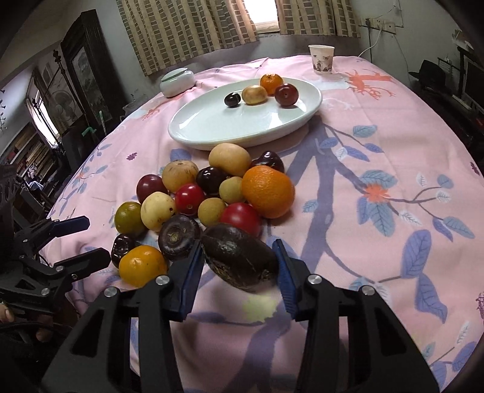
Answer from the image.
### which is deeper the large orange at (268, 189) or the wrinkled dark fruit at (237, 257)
I think the large orange.

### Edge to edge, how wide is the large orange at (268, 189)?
That'd be about 4.5 cm.

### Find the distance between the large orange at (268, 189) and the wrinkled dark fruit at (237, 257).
Looks like 5.9 cm.

